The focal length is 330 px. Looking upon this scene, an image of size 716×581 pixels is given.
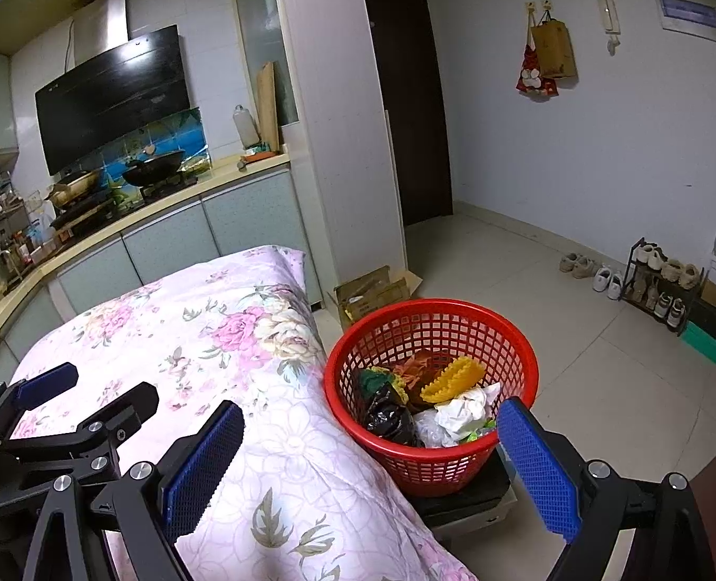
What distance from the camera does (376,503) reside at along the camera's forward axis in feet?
0.611

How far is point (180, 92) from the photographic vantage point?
3.991ft

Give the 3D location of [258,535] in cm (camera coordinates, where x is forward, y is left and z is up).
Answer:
(16.2, 6.8, -16.0)

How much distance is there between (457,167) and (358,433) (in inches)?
96.52

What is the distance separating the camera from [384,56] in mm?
1751

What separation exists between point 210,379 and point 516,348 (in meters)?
0.318

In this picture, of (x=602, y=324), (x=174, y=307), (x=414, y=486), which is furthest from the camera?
(x=602, y=324)

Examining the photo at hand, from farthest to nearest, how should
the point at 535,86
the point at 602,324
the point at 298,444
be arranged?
the point at 535,86
the point at 602,324
the point at 298,444

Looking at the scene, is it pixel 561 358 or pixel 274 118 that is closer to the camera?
pixel 561 358

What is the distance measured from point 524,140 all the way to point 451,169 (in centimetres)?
76.0

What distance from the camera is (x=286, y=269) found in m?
0.536

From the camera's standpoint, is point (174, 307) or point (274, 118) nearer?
point (174, 307)

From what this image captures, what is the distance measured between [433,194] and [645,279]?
5.411ft

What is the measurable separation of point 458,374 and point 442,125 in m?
2.337

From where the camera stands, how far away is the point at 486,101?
1772 mm

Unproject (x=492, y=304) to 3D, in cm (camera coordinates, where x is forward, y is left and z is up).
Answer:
(141.4, -62.0, -5.9)

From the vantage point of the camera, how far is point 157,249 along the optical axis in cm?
111.5

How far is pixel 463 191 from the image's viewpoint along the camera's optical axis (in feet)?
7.844

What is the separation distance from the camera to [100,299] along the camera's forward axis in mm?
1046

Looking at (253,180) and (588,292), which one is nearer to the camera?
(253,180)

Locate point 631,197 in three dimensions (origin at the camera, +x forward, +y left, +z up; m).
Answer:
(1.185, -1.403, 0.523)

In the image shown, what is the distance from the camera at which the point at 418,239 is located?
2.142 m

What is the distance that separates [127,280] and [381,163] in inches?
43.86
